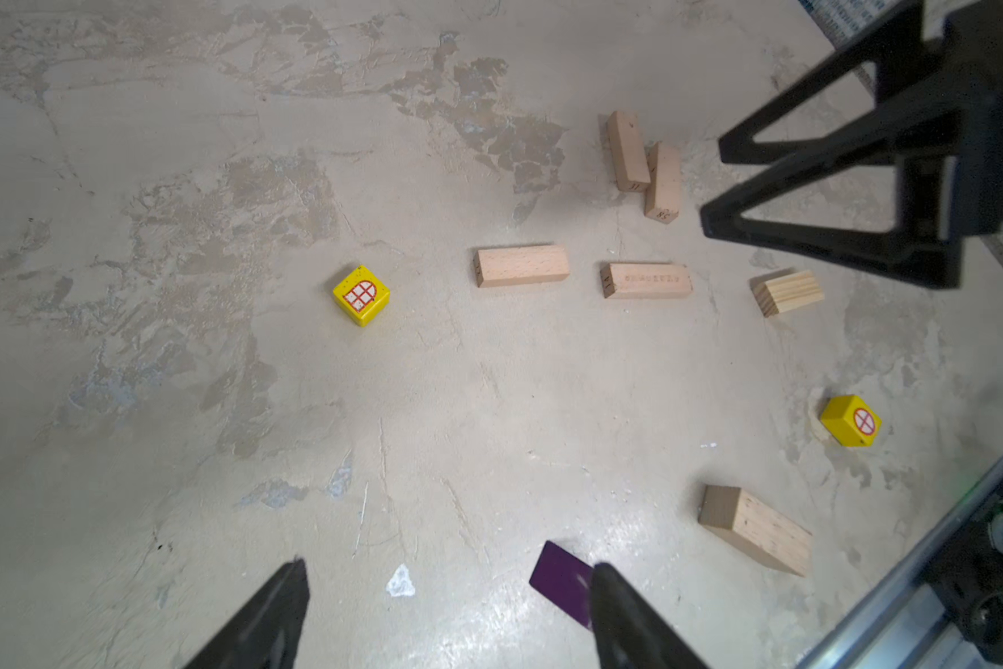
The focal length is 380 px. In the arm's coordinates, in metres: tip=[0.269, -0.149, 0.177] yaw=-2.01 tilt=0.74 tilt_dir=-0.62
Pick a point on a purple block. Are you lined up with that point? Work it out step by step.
Purple block: pixel (563, 580)
Going straight down, the gripper lands at: (404, 478)
Gap right in the picture ≈ 0.101 m
Gap up in the picture ≈ -0.058 m
Picture right, in the arm's axes = (cos(yaw), sin(yaw)) = (cos(-2.01), sin(-2.01)) = (-0.425, -0.905)
Picture up, in the arm's axes = (-sin(yaw), cos(yaw)) = (0.905, -0.425)
Move = gap right × picture right + gap up × picture up = 0.101 × (-0.425, -0.905) + (-0.058) × (0.905, -0.425) = (-0.095, -0.067) m
Target = tip + move = (0.269, -0.149) + (-0.095, -0.067) = (0.174, -0.216) m
Distance to move = √((-0.095)² + (-0.067)²) = 0.116 m
Lined up (within 0.02 m)? 0.116 ≥ 0.02, so no
